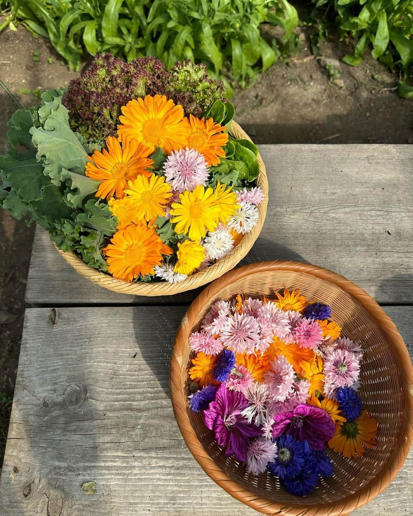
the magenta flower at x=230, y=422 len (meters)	0.073
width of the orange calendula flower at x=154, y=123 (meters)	0.061
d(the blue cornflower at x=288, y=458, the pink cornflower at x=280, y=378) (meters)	0.070
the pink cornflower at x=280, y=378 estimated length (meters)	0.043
